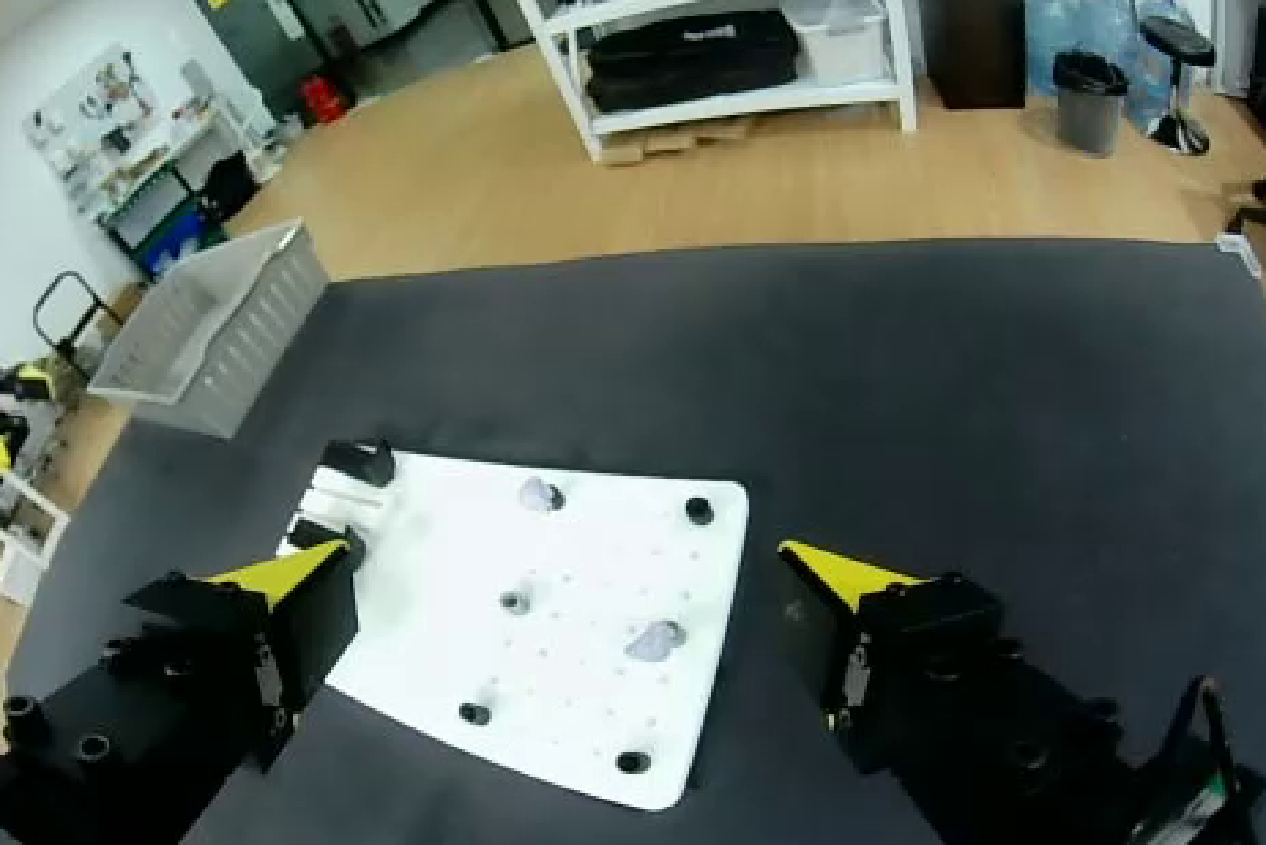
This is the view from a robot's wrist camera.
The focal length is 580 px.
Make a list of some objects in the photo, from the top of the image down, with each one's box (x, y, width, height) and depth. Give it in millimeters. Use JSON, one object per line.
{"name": "black bag", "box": [588, 11, 210, 101], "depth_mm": 1794}
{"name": "white metal shelf", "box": [593, 77, 307, 60], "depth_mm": 1645}
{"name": "gray plastic basket", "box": [90, 222, 238, 216], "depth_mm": 655}
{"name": "white perforated board", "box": [301, 451, 448, 358], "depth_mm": 254}

